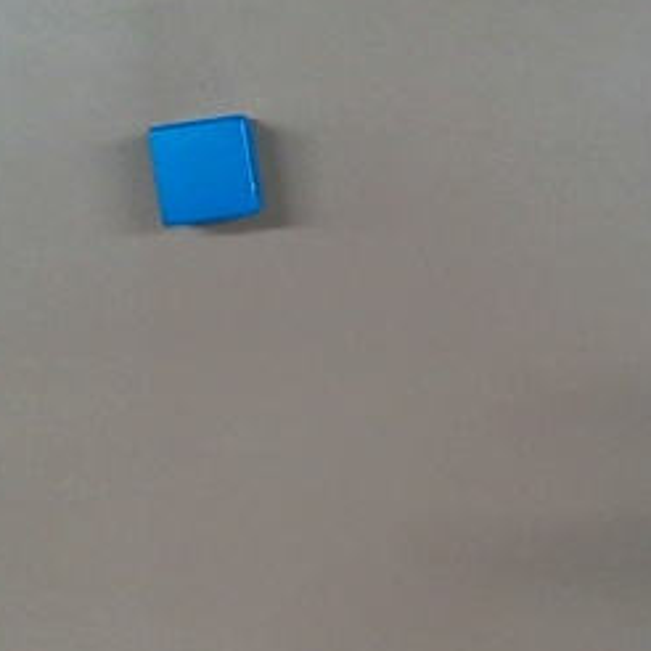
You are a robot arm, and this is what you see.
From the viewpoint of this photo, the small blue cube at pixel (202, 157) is 514 mm away.
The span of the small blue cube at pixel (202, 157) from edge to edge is 51 mm.
